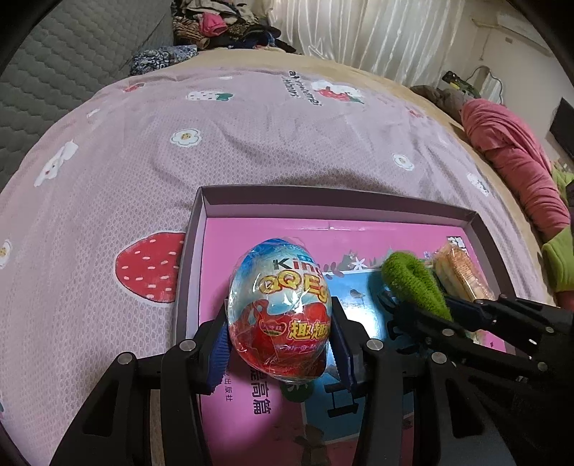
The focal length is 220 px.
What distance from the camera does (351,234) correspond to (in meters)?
0.175

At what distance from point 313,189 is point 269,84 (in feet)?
1.120

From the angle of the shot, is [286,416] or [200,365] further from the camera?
[286,416]

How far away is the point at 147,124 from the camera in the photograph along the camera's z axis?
220 mm

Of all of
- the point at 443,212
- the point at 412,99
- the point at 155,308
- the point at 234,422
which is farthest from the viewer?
the point at 412,99

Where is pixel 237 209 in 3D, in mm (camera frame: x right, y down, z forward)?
(-34, -27, 160)

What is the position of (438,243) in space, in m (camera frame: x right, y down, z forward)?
(0.159, -0.002, 0.188)

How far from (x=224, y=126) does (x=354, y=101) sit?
321 millimetres

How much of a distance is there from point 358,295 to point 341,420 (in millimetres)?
86

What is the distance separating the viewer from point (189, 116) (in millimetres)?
235

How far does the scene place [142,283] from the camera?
126 mm

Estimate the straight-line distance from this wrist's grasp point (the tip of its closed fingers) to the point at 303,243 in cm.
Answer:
5.0

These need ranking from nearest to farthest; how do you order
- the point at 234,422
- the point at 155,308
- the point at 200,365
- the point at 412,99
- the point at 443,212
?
1. the point at 200,365
2. the point at 234,422
3. the point at 155,308
4. the point at 443,212
5. the point at 412,99

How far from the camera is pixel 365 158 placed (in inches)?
9.18

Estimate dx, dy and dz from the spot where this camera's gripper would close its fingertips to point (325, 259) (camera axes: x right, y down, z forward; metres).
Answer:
(0.030, -0.025, 0.028)

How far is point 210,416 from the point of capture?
9.0 cm

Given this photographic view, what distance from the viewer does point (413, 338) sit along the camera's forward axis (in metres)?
0.132

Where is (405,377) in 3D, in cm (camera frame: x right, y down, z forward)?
(4.4, 4.7, 6.1)

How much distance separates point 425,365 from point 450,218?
20.5cm

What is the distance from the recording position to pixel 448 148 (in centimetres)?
35.6

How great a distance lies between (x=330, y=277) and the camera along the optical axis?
0.496ft

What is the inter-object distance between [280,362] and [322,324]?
0.024 m

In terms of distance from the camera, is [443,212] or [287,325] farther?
[443,212]

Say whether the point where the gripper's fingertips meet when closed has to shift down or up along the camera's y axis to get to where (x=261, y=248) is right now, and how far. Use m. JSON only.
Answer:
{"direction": "up", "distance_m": 0.033}

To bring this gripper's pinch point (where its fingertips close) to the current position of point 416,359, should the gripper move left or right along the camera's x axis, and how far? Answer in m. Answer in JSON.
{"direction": "right", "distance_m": 0.053}

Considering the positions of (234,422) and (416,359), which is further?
(234,422)

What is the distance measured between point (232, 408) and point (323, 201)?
0.156 m
